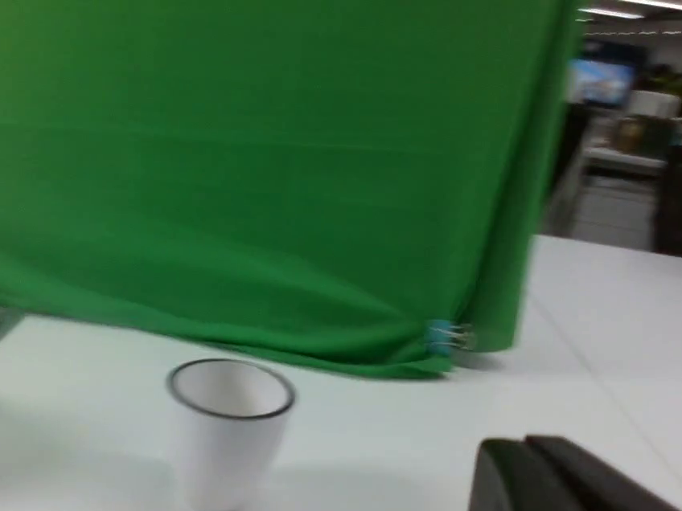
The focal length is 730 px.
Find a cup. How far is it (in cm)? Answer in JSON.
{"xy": [234, 398], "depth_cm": 45.5}
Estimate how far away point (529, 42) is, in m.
0.571
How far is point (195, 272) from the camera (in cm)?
65.5
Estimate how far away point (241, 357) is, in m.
0.653
